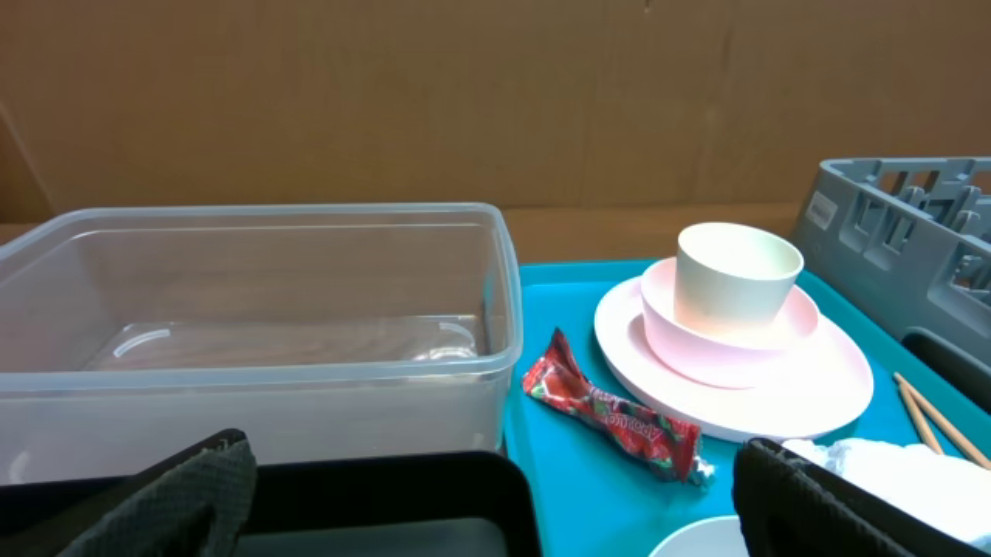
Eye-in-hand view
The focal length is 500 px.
how far left or right do the fingers have to go to be in line with the red wrapper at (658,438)
Answer:
9 centimeters right.
how far left or right do the fingers have to go to be in line with the dish rack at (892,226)
Answer:
31 centimeters right.
how far left or right do the fingers have to go to be in line with the teal tray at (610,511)
Answer:
6 centimeters right.
how far left or right do the fingers have to go to be in line with the white napkin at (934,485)
Answer:
21 centimeters right.
To have my jaws aim straight at the white napkin, which way in my camera view: up or down?
Answer:
Down.
How far past the fingertips, in the pointing direction, is the white napkin?
Answer:
About 10 centimeters.
30 centimeters forward along the gripper axis — would that still leave it short of the red wrapper? True or false?
Answer:
False.
